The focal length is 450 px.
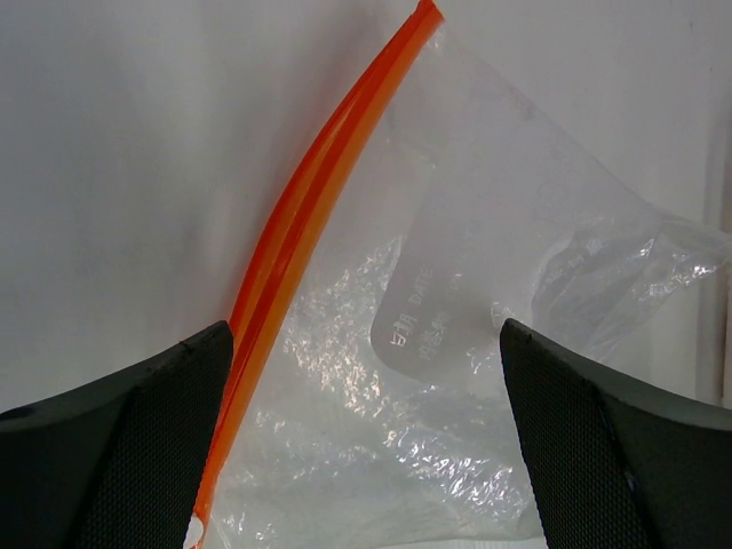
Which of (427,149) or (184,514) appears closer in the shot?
(184,514)

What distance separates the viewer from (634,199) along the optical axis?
345mm

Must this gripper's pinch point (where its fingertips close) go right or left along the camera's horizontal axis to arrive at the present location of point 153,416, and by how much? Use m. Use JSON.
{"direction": "left", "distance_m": 0.045}

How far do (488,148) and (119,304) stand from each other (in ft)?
0.678

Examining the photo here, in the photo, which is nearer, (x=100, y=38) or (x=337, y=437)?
(x=100, y=38)

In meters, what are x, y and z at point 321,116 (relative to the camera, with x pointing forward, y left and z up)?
(0.203, 0.021, 0.070)

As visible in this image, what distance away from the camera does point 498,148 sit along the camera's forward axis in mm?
263

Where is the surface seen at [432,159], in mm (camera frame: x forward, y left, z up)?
(240, -35, 60)

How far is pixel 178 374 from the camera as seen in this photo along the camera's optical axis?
0.108 meters

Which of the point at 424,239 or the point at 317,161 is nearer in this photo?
the point at 317,161

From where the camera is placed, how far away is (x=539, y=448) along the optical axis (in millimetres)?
117

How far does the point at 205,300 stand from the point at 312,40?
123mm

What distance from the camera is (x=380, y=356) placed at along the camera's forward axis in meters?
0.234

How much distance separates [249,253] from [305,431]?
9.1cm

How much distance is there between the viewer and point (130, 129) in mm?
165

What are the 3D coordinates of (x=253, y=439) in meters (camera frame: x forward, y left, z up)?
(0.198, 0.052, -0.076)

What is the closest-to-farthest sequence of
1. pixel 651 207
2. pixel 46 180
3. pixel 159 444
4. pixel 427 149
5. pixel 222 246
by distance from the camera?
pixel 159 444, pixel 46 180, pixel 222 246, pixel 427 149, pixel 651 207

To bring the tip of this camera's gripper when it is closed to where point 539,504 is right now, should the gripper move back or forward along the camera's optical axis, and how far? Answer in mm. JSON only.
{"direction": "back", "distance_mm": 32}

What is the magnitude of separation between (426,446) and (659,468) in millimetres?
203

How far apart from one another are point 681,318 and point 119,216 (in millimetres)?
454

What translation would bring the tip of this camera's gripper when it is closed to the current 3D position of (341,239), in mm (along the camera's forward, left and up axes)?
(66, 11, 33)

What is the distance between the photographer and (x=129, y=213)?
166 mm

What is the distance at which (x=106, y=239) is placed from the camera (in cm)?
16.3

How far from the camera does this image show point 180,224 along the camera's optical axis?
17.5 cm

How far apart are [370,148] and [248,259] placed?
0.267 ft

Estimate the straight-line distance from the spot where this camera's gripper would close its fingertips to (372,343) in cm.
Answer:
8.3

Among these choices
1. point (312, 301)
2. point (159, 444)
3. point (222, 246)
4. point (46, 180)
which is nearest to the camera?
point (159, 444)
